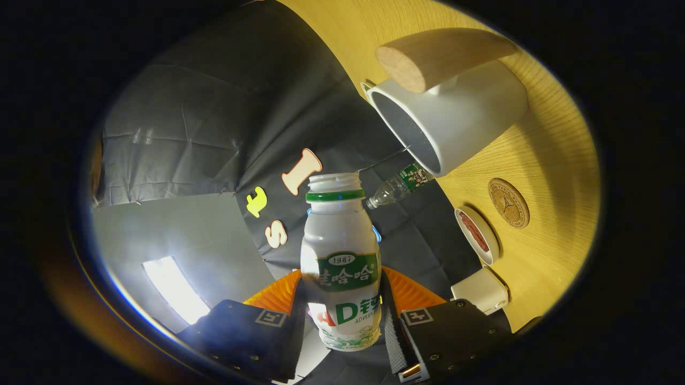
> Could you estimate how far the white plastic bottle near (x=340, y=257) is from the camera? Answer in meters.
0.096 meters
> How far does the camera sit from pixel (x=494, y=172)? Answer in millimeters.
155 millimeters
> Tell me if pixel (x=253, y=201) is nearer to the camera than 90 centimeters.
Nope
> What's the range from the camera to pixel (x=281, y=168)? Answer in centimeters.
106.0 centimeters
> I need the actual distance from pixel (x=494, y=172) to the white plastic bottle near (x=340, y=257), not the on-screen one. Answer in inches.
8.1 inches
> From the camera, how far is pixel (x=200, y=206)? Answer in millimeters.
1223 millimeters
